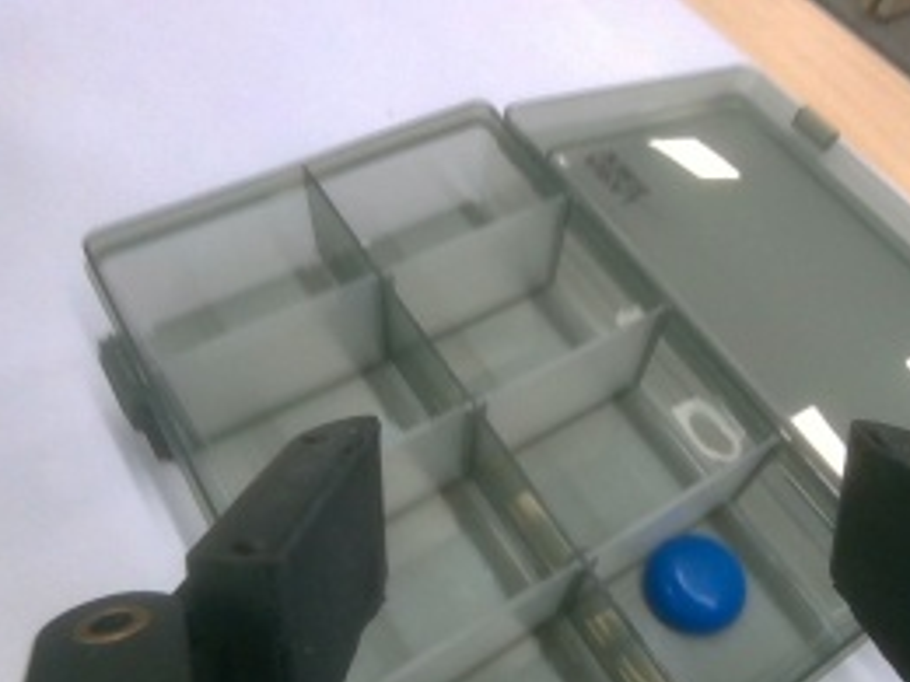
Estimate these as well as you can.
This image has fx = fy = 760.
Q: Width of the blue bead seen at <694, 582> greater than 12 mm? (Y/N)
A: Y.
